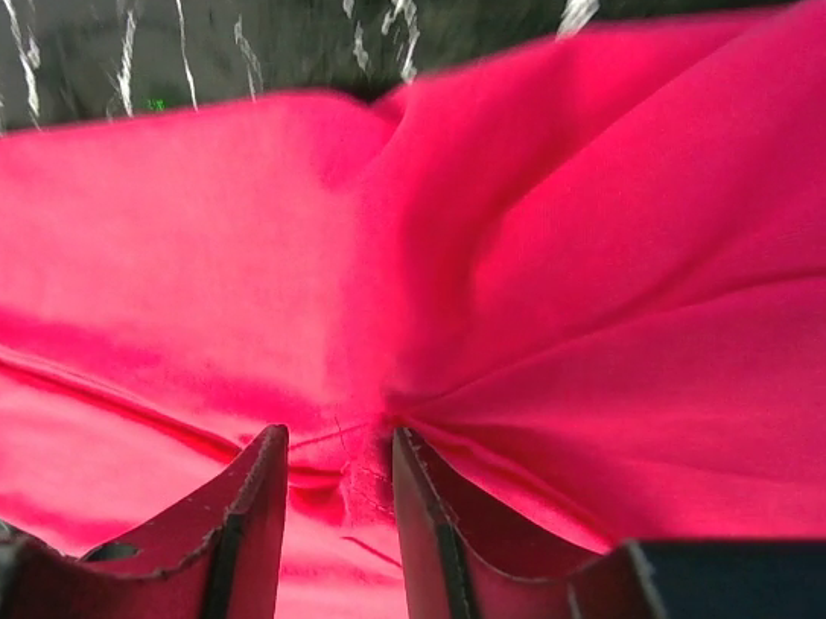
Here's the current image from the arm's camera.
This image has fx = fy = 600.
Question: Compute the distance along the gripper's forward axis from the finger tips to the pink cloth seen at column 546, row 259. No need to be exact. Tell me briefly.
Answer: Around 15 mm forward.

Question: What's the left-right separation from the fingertips to the pink cloth seen at column 546, row 259? No need to be exact. Tell me briefly.
Answer: That's 44 mm right.

